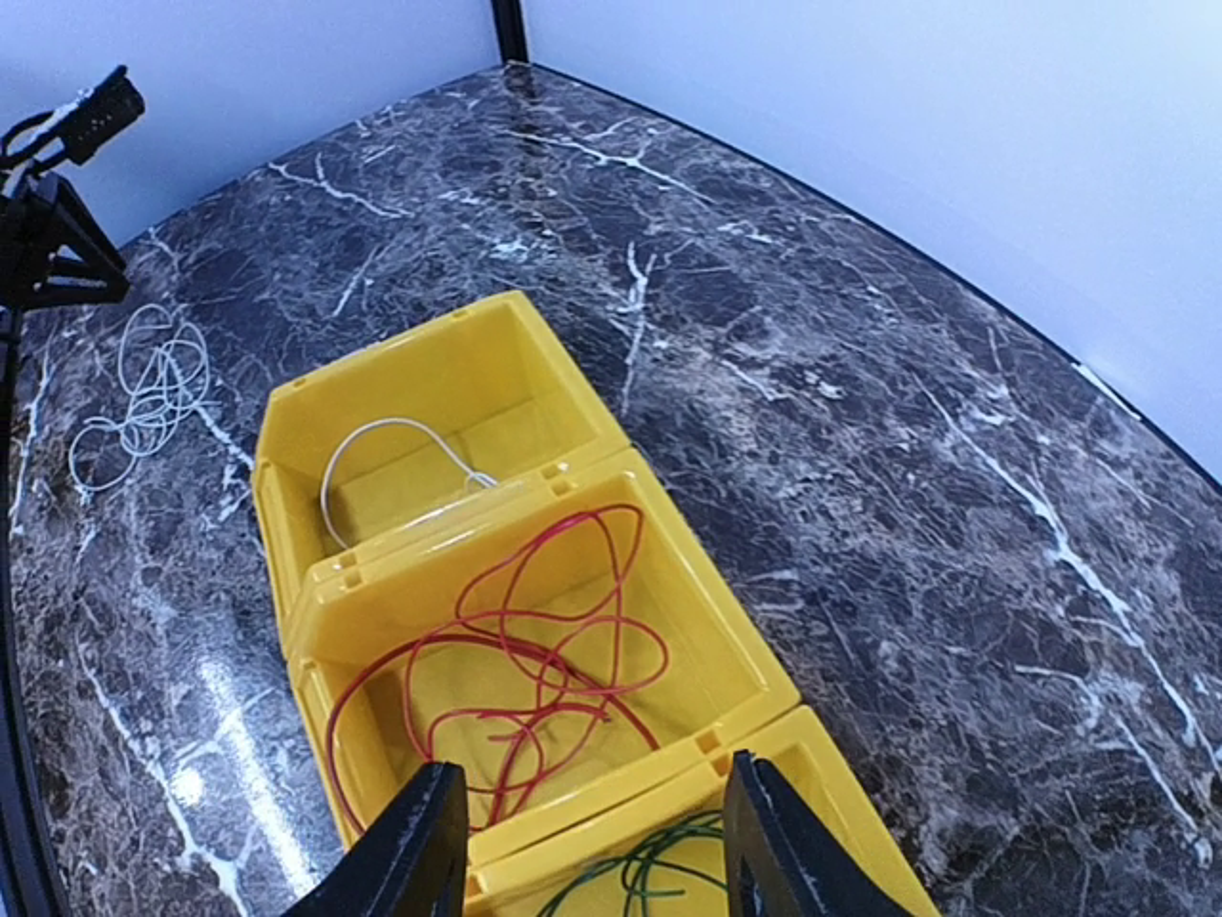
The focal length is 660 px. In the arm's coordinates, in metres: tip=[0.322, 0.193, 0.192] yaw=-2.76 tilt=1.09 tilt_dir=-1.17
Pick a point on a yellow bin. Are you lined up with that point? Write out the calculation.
Yellow bin: pixel (482, 373)
Going straight down, the gripper lands at: (614, 838)
Error right in the image ≈ -0.068 m
Error up in the image ≈ 0.232 m
Image right, in the arm's axes = (cos(yaw), sin(yaw)) = (cos(-2.76), sin(-2.76)) = (-0.928, -0.372)
Image up, in the arm's axes = (-sin(yaw), cos(yaw)) = (0.372, -0.928)
Move = error right × image right + error up × image up = -0.068 × (-0.928, -0.372) + 0.232 × (0.372, -0.928) = (0.149, -0.190) m
New position = tip + move = (0.322, 0.193) + (0.149, -0.190) = (0.471, 0.003) m
Distance to move = √(0.149² + (-0.190)²) = 0.241 m
Lined up (within 0.02 m)? 0.241 ≥ 0.02, so no
